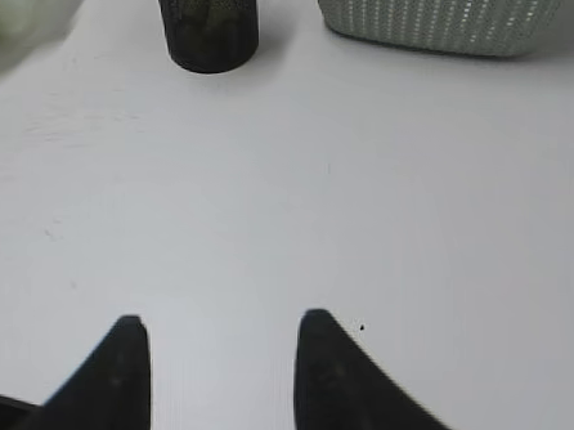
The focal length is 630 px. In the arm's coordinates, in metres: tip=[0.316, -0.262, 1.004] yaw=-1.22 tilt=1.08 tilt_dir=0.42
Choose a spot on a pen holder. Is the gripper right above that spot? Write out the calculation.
Pen holder: pixel (202, 5)
Going straight down, the gripper lands: below the image
Offset right in the image ≈ -0.029 m
Offset up in the image ≈ 0.357 m
Image right, in the arm's axes = (cos(yaw), sin(yaw)) = (cos(-1.22), sin(-1.22)) = (0.344, -0.939)
Image up, in the arm's axes = (-sin(yaw), cos(yaw)) = (0.939, 0.344)
Move = offset right * image right + offset up * image up = -0.029 * (0.344, -0.939) + 0.357 * (0.939, 0.344) = (0.325, 0.150) m
New position = tip + move = (0.316, -0.262) + (0.325, 0.150) = (0.641, -0.112) m
Distance to move = sqrt(0.325^2 + 0.150^2) = 0.358 m
Lined up (within 0.02 m)? 0.358 >= 0.02, so no
